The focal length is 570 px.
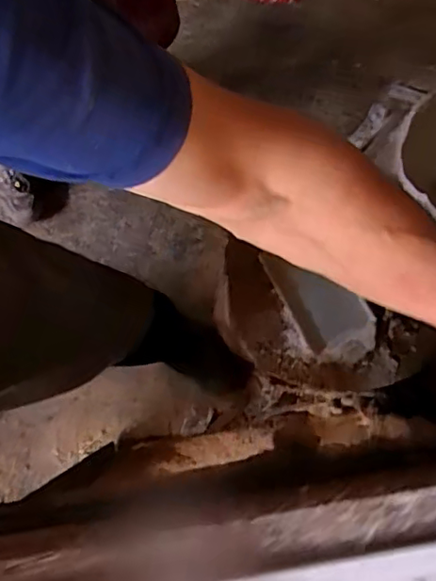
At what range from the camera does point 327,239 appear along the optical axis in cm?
33.6

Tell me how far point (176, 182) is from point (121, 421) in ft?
3.415

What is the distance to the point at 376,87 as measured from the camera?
135.7cm

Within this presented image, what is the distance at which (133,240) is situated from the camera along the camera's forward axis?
1307 mm

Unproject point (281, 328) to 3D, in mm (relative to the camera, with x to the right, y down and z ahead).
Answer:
(93, 48, 849)

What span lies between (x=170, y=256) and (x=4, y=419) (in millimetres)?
476

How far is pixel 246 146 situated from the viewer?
279 mm

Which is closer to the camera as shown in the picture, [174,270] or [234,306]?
[234,306]

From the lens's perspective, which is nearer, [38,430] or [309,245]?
[309,245]

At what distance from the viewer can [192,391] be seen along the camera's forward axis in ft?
4.044

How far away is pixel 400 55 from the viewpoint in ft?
4.707

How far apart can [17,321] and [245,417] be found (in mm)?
719

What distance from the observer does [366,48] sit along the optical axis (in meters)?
1.464

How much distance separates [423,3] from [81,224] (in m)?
1.019

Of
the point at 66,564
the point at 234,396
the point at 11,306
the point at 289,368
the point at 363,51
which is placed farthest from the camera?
the point at 363,51

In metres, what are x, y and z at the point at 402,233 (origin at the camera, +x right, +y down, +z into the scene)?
(0.111, -0.036, 0.339)

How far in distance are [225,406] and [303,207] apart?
94.6 cm

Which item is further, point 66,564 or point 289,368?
point 289,368

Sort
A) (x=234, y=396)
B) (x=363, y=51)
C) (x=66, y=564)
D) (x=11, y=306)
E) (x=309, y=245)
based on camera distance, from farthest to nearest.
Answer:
(x=363, y=51) > (x=234, y=396) > (x=11, y=306) > (x=66, y=564) > (x=309, y=245)

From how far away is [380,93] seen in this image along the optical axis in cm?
134.3

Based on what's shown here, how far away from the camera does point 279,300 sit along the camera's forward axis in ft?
2.792

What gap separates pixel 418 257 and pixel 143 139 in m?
0.197

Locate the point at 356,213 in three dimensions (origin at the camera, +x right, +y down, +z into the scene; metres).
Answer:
(0.081, -0.046, 0.325)
